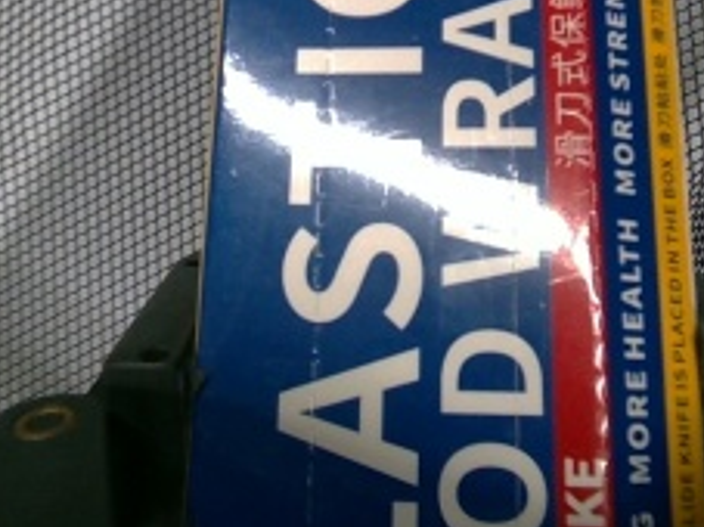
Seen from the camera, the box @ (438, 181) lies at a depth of 7.2 centimeters.
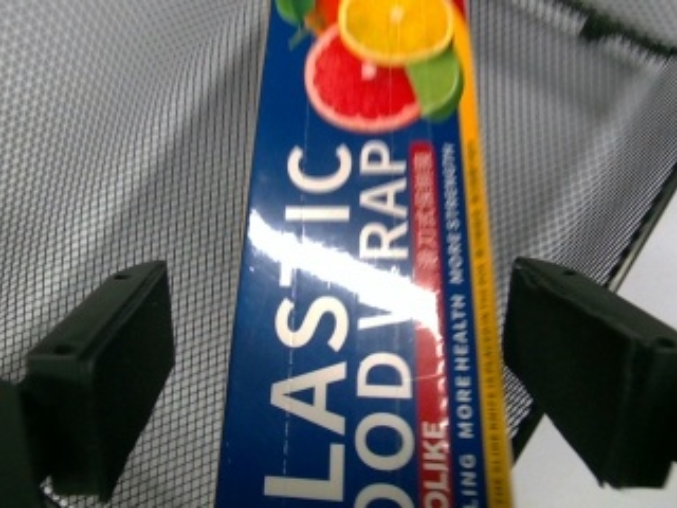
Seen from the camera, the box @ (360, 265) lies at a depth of 9.2 centimeters.
